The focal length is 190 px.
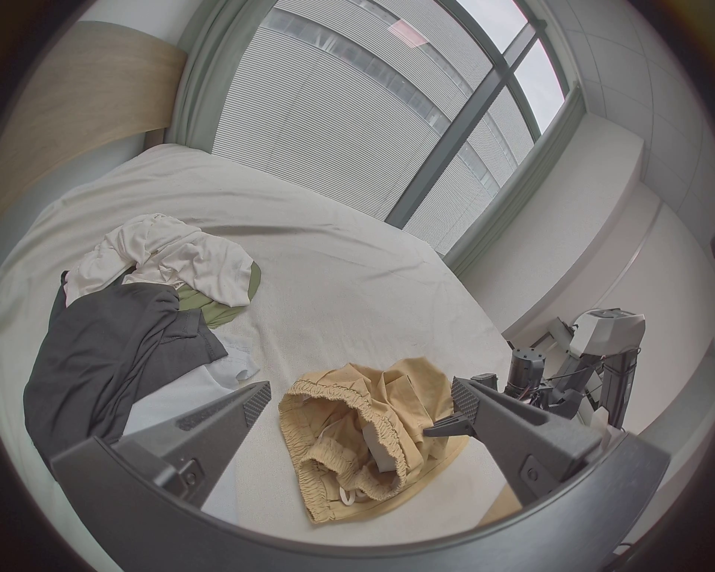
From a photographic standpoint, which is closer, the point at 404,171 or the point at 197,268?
the point at 197,268

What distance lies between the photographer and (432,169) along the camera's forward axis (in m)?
1.213

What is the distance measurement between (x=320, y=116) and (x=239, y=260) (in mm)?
1055

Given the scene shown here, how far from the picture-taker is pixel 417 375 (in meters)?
0.314

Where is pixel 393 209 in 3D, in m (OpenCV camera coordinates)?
(0.285, -0.617, 1.478)

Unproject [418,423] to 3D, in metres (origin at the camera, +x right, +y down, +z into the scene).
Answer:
(0.088, 0.199, 0.237)

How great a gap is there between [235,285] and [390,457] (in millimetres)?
357

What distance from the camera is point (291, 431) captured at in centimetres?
20.6

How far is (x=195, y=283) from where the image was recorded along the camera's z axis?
10.19 inches

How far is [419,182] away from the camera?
1296 millimetres

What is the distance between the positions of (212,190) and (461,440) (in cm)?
96.6

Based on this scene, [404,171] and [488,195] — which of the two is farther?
[488,195]

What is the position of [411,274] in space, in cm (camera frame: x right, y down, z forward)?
(24.0, -5.2, 83.8)

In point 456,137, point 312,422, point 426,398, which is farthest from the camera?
point 456,137

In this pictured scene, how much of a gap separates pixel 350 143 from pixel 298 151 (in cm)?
33.0

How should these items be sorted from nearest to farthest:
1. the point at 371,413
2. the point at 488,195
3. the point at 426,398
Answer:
the point at 371,413
the point at 426,398
the point at 488,195

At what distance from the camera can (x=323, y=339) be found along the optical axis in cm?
35.9

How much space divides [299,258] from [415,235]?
132.2cm

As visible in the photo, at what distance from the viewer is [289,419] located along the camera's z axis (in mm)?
218

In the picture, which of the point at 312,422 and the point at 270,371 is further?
the point at 270,371

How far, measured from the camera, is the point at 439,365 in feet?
1.546

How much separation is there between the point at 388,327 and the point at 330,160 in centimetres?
109.4

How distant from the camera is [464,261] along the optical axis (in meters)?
1.805
